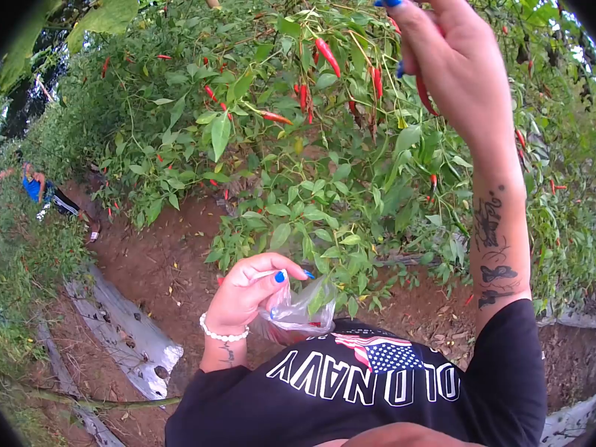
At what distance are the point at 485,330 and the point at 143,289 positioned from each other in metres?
2.10

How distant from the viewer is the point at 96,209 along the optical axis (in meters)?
2.38

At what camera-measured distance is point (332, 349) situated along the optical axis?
0.25 metres

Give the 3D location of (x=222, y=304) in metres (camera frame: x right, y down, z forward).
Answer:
(-0.084, 0.089, 0.231)

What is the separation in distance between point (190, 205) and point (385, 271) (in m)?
1.64

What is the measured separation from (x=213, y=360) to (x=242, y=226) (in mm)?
296

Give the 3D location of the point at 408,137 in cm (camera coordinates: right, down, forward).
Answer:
(11.7, -9.3, 21.2)

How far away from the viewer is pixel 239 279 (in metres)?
0.23

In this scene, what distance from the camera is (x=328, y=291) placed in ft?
1.08

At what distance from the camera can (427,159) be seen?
27.8cm

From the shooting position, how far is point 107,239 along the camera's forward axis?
204.6 cm

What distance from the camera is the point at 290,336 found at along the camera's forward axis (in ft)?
1.09

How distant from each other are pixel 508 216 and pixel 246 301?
0.824ft

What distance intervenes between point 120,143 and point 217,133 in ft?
1.31

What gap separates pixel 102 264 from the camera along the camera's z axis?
1662 mm

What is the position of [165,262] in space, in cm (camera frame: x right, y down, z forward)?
(-114.3, 32.5, 171.4)

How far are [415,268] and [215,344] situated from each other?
1344 millimetres

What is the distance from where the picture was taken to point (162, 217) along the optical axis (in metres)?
1.87
